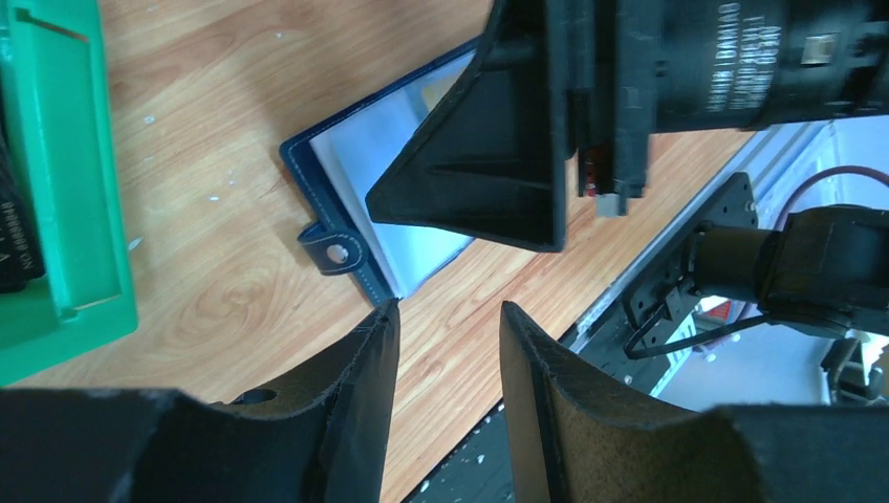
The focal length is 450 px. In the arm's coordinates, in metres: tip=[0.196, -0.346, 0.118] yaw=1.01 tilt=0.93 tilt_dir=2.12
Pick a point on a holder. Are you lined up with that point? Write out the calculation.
Holder: pixel (362, 173)
Going straight down, the gripper lands at: (341, 270)
Offset right in the picture ≈ 0.006 m
Offset up in the picture ≈ 0.051 m
Picture right, in the arm's axes = (cos(yaw), sin(yaw)) = (cos(1.01), sin(1.01)) = (0.532, 0.847)
Picture up, in the arm's axes = (-sin(yaw), cos(yaw)) = (-0.847, 0.532)
Move = offset right × picture right + offset up × picture up = 0.006 × (0.532, 0.847) + 0.051 × (-0.847, 0.532) = (-0.040, 0.032) m
Target = tip + move = (0.196, -0.346) + (-0.040, 0.032) = (0.156, -0.314) m
Distance to move = √((-0.040)² + 0.032²) = 0.051 m
Lined up (within 0.02 m)? 0.051 ≥ 0.02, so no
